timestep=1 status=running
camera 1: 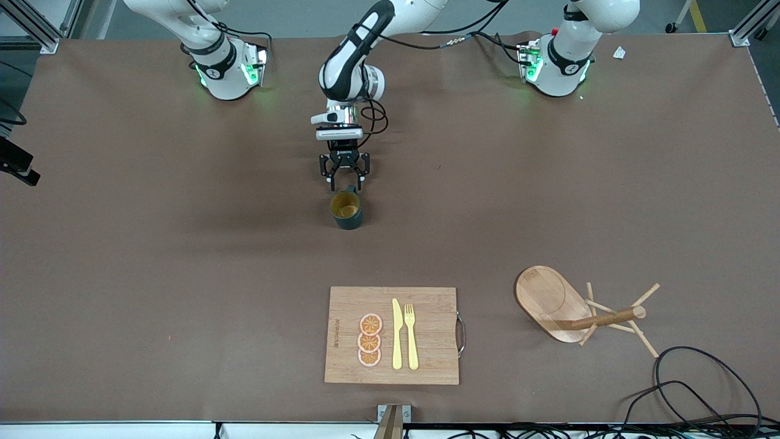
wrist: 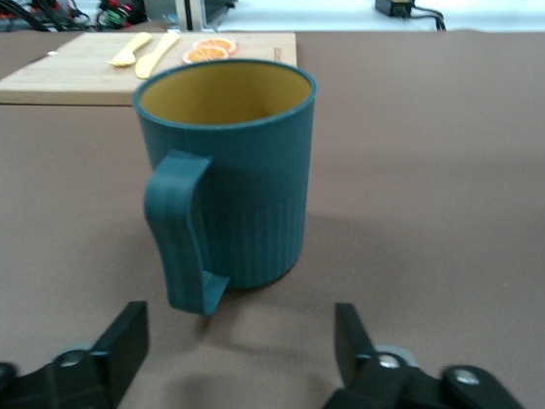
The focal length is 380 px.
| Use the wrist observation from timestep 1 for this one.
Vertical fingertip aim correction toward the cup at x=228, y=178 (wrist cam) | up |
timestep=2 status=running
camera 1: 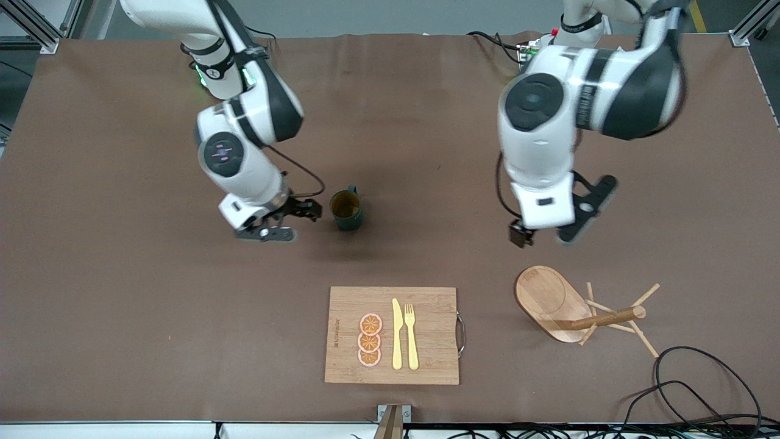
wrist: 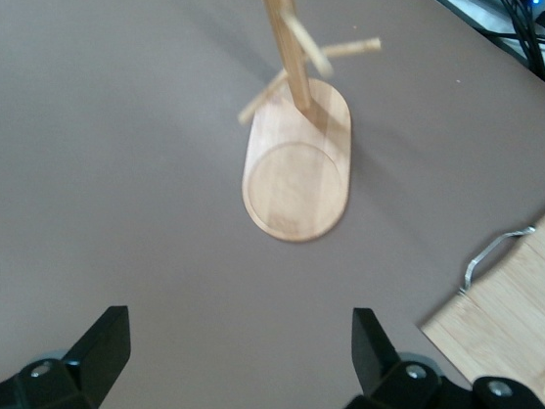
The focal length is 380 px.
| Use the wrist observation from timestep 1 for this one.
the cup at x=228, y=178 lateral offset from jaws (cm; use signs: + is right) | -0.4 |
